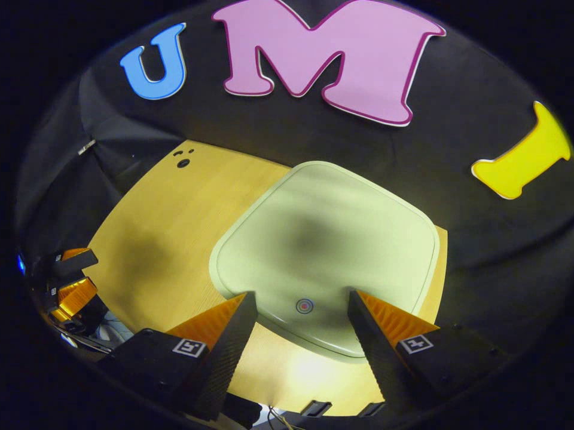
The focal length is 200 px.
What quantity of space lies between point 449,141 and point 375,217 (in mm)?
215

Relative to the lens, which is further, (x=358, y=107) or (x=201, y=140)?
(x=201, y=140)

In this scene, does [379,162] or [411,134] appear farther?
[379,162]

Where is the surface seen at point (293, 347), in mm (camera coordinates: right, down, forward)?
(8, 305, 305)

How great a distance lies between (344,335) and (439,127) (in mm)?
333

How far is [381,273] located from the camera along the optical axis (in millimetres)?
159

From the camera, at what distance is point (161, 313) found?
33.4 centimetres

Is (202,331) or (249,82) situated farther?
(249,82)

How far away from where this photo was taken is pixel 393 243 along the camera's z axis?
17.5cm

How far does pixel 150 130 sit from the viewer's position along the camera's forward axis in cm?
61.8

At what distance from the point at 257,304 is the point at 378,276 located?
113mm

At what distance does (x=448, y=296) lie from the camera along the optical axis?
480 mm

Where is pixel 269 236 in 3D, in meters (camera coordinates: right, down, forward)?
(-0.016, 0.023, 0.180)

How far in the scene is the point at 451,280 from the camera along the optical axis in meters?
0.498

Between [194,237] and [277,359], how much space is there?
390 millimetres

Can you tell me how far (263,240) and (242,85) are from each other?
33.9 cm

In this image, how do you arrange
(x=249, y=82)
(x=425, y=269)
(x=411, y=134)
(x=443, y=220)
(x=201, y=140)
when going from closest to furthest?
(x=425, y=269) < (x=411, y=134) < (x=249, y=82) < (x=443, y=220) < (x=201, y=140)

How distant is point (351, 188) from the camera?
0.696 feet

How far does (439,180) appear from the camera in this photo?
0.294 m

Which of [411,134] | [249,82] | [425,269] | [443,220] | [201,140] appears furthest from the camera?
[201,140]

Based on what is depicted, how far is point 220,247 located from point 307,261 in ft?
0.269

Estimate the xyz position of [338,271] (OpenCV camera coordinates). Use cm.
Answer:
(4.6, 5.7, 16.2)

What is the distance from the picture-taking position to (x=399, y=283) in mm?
152
